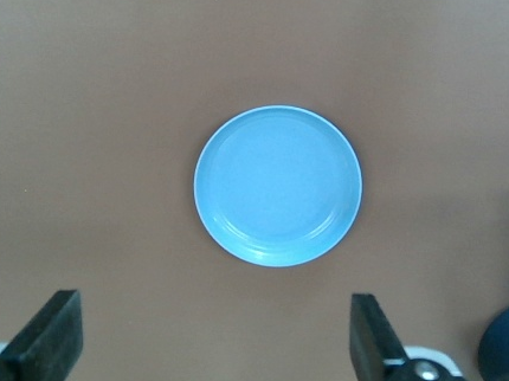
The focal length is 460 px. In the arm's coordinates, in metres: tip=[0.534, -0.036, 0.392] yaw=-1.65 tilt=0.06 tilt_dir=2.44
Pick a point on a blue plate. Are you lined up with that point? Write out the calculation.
Blue plate: at (277, 174)
Going straight down, the gripper lands at: (248, 135)
Gap right in the picture: about 0.034 m
Gap up in the picture: about -0.048 m
Picture right, in the arm's axes = (cos(yaw), sin(yaw)) = (cos(-1.65), sin(-1.65)) = (-0.079, -0.997)
Picture up, in the arm's axes = (-sin(yaw), cos(yaw)) = (0.997, -0.079)
Move = gap right * picture right + gap up * picture up = 0.034 * (-0.079, -0.997) + (-0.048) * (0.997, -0.079) = (-0.051, -0.030) m
Target = tip + move = (0.534, -0.036) + (-0.051, -0.030) = (0.483, -0.066) m
Length of the move = sqrt((-0.051)^2 + (-0.030)^2) = 0.059 m
Lined up (within 0.02 m)? 0.059 >= 0.02, so no
